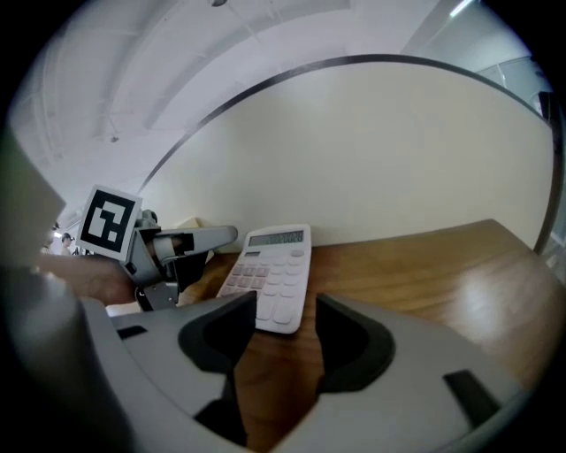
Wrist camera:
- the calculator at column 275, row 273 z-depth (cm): 16.6
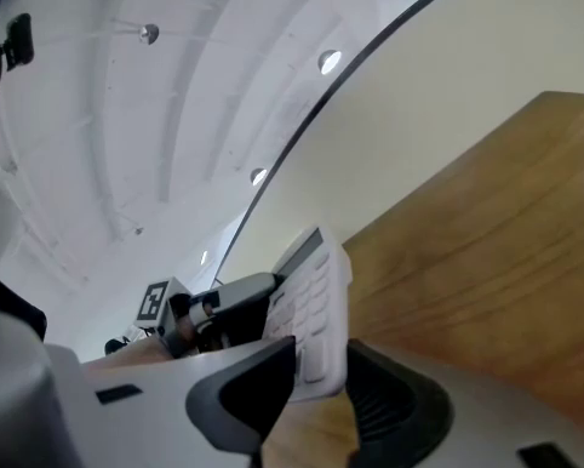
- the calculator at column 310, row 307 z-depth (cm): 11.8
